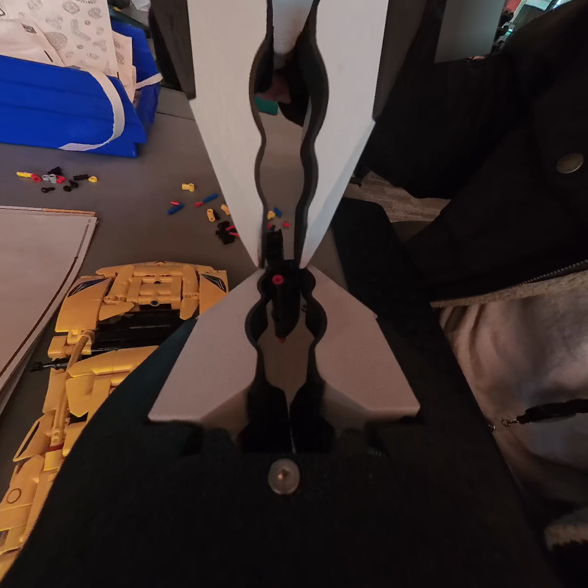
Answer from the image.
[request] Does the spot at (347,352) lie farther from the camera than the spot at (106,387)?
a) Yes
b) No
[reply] b
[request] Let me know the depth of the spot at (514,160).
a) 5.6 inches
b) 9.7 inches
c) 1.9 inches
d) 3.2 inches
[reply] b
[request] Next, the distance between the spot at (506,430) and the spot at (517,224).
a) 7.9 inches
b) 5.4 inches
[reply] a
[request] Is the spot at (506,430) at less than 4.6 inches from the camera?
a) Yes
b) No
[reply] b
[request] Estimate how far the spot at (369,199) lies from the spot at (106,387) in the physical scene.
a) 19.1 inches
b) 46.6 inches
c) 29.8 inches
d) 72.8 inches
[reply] d
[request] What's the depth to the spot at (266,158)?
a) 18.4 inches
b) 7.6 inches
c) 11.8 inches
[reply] a
